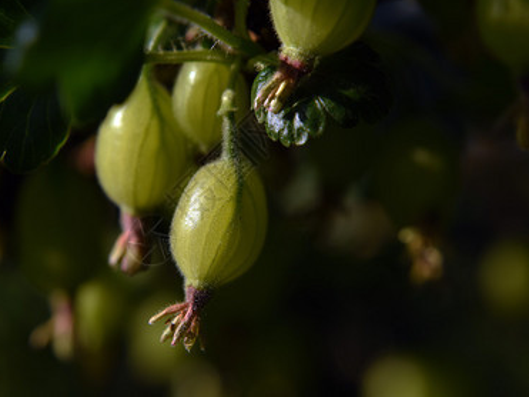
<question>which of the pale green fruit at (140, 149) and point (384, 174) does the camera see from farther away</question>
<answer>point (384, 174)</answer>
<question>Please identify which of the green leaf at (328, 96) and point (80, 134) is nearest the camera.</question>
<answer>the green leaf at (328, 96)</answer>
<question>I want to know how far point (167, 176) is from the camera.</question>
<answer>15.7 centimeters</answer>
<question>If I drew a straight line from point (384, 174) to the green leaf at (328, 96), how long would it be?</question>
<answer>4.1 centimeters</answer>
